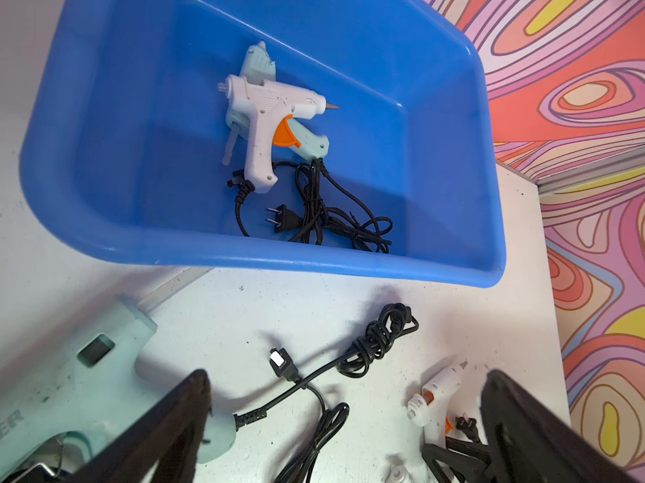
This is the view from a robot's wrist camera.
(1) How much left-right adjustment before the fingers are lined up with the blue storage box located at [390, 159]? Tell me briefly.
Solution: Roughly 6.9 cm right.
(2) How far ahead along the tool axis is the blue storage box located at [390, 159] from the TCP? Tell me briefly.
Solution: 36.5 cm forward.
